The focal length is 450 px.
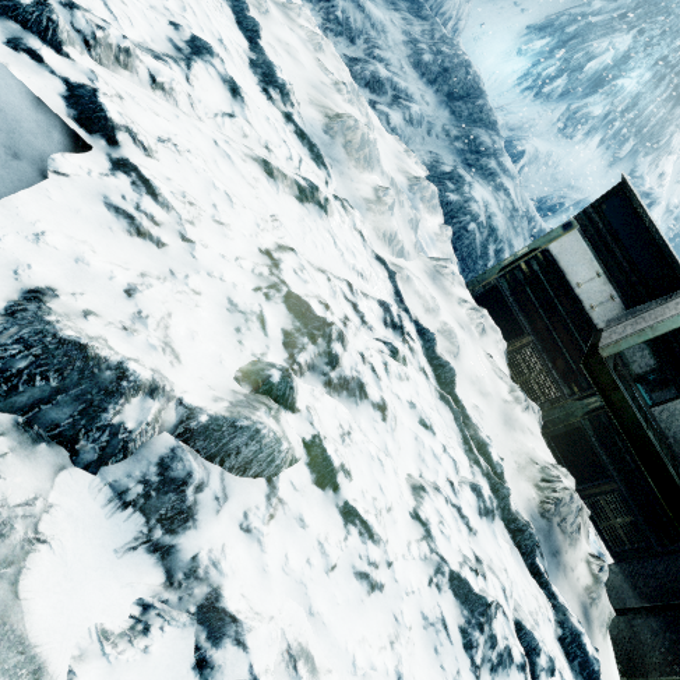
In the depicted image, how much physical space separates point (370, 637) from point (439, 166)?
14924 mm

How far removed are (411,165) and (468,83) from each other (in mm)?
6738

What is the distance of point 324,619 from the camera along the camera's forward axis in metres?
2.03

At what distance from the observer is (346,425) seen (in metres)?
3.13

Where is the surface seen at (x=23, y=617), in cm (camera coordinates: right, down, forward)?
(-90, 79, 116)

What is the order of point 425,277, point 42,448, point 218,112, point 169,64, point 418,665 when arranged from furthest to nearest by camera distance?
1. point 425,277
2. point 218,112
3. point 169,64
4. point 418,665
5. point 42,448

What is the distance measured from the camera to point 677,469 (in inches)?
267

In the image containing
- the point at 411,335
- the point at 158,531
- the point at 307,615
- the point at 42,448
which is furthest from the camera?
the point at 411,335

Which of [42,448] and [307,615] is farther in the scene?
[307,615]

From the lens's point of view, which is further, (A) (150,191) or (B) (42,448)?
(A) (150,191)

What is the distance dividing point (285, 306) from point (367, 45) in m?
15.8

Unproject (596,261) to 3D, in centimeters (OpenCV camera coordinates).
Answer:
(511, -152, 941)

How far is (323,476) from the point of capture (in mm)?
2512

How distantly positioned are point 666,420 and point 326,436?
742 centimetres

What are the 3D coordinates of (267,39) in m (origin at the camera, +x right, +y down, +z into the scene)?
(-1.32, -5.31, 8.30)

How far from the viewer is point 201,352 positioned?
2.30 metres

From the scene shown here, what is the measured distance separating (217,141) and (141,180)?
5.93 ft

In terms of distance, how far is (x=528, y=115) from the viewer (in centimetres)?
3011

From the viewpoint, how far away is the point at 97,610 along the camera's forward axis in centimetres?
135

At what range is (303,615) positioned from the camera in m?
1.95

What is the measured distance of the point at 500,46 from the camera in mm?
31514

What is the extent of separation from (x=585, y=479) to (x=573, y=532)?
3414mm

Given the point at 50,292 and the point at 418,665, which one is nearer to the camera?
the point at 50,292
